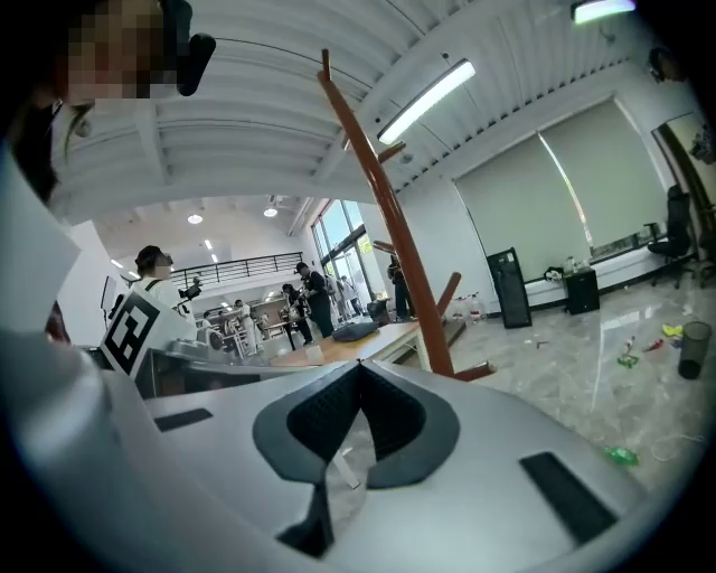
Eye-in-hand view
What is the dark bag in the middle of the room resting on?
a wooden table
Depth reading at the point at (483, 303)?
2.62 meters.
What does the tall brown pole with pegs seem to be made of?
wood
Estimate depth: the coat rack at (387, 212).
0.25 meters.
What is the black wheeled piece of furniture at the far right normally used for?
sitting
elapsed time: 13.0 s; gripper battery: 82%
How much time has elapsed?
13.0 s
